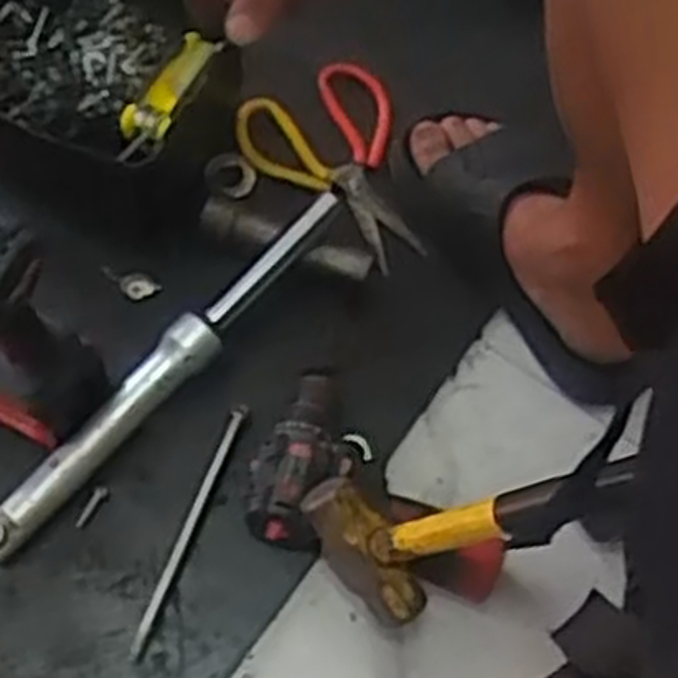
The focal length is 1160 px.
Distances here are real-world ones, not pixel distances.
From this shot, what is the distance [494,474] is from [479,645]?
0.143 m

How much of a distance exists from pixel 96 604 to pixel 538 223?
0.454 m

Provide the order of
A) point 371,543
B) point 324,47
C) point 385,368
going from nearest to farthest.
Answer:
1. point 371,543
2. point 385,368
3. point 324,47

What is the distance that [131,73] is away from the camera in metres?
0.968

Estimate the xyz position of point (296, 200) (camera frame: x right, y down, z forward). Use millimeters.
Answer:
(-36, -116, 985)

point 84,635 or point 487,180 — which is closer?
point 84,635

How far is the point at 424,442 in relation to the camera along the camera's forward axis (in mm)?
951

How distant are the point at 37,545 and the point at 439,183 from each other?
448 mm

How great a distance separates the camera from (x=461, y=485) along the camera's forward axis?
0.941 metres

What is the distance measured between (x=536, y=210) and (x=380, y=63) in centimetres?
29.5

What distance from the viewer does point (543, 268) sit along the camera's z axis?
90.5 cm

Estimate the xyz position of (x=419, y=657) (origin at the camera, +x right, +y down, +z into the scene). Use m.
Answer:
(0.062, 0.244, 0.882)

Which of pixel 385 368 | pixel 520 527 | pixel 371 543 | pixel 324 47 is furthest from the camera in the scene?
pixel 324 47

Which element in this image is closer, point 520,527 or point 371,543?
point 520,527

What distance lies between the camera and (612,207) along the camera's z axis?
78.9 centimetres

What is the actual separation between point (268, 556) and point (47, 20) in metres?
0.490

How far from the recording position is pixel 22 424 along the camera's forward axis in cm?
87.3

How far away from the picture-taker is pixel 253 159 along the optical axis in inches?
41.19

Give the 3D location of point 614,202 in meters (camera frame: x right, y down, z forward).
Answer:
(0.180, -0.089, 0.778)

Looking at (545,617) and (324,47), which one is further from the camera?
(324,47)

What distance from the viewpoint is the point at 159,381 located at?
896 mm

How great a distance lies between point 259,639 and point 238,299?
0.266 m

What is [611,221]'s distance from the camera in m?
0.818
